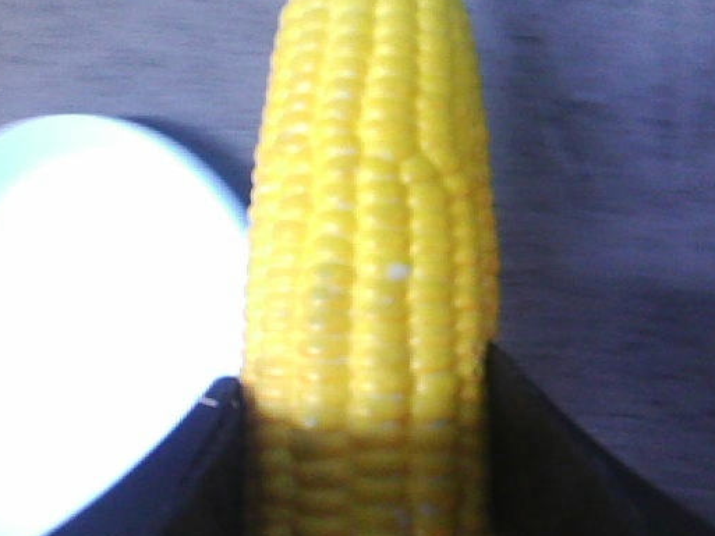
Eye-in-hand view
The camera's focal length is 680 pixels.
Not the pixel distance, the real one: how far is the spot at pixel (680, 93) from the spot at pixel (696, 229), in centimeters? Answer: 3.6 cm
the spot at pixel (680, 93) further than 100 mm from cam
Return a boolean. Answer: true
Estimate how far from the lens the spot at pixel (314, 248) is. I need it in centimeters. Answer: 11.0 cm
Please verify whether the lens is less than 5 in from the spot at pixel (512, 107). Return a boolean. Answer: false
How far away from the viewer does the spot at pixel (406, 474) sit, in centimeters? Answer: 10.0 cm
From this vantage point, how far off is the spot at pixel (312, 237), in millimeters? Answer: 111 mm
